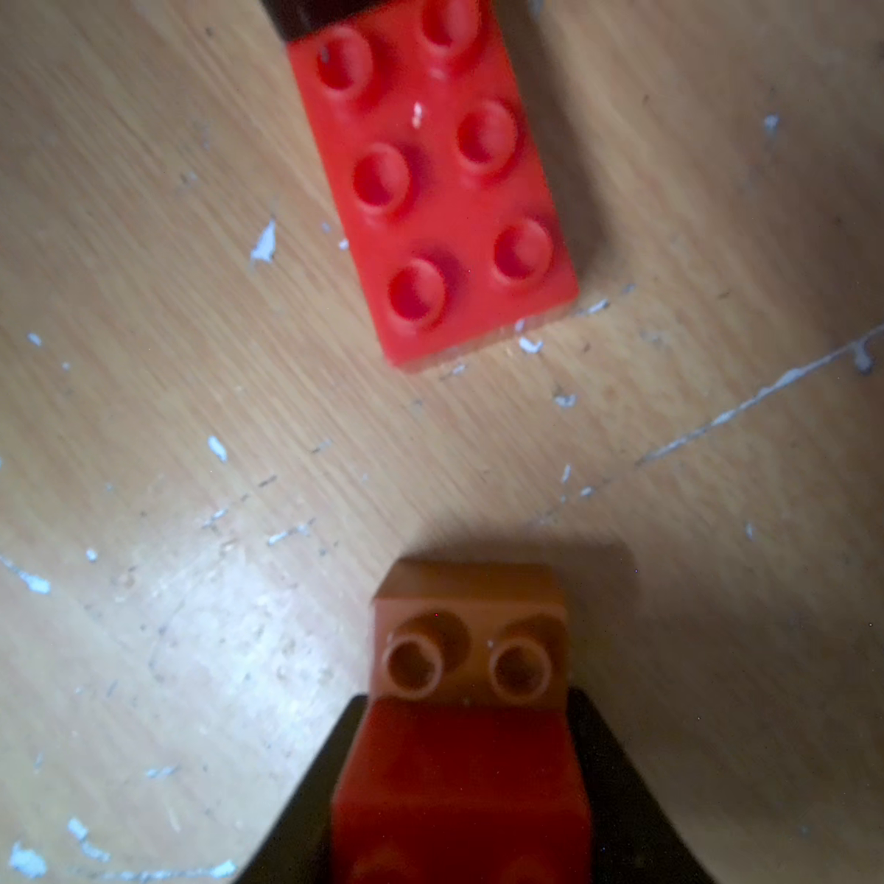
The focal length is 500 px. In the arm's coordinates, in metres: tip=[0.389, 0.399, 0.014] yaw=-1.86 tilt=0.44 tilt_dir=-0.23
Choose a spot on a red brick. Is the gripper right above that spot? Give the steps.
Red brick: at (462, 781)
Spot straight below the gripper: (455, 721)
Error right in the picture ≈ 0.001 m
Error up in the picture ≈ 0.010 m, ignoring height (the point only appears below the landing spot because of the viewpoint)
Picture right, in the arm's axes = (cos(yaw), sin(yaw)) = (cos(-1.86), sin(-1.86)) = (-0.285, -0.958)
Picture up, in the arm's axes = (-sin(yaw), cos(yaw)) = (0.958, -0.285)
Move = error right · picture right + error up · picture up = 0.001 · (-0.285, -0.958) + 0.010 · (0.958, -0.285) = (0.009, -0.004) m
Target = tip + move = (0.389, 0.399) + (0.009, -0.004) = (0.398, 0.395) m
Length of the move = √(0.009² + (-0.004)²) = 0.010 m
Lined up (within 0.02 m)? 0.010 < 0.02, so yes
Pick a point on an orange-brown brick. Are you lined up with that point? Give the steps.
Orange-brown brick: at (465, 613)
Spot straight below the gripper: (455, 721)
Error right in the picture ≈ 0.002 m
Error up in the picture ≈ 0.026 m
Picture right, in the arm's axes = (cos(yaw), sin(yaw)) = (cos(-1.86), sin(-1.86)) = (-0.285, -0.958)
Picture up, in the arm's axes = (-sin(yaw), cos(yaw)) = (0.958, -0.285)
Move = error right · picture right + error up · picture up = 0.002 · (-0.285, -0.958) + 0.026 · (0.958, -0.285) = (0.024, -0.009) m
Target = tip + move = (0.389, 0.399) + (0.024, -0.009) = (0.413, 0.390) m
Length of the move = √(0.024² + (-0.009)²) = 0.026 m
Lined up (within 0.02 m)? 0.026 ≥ 0.02, so no
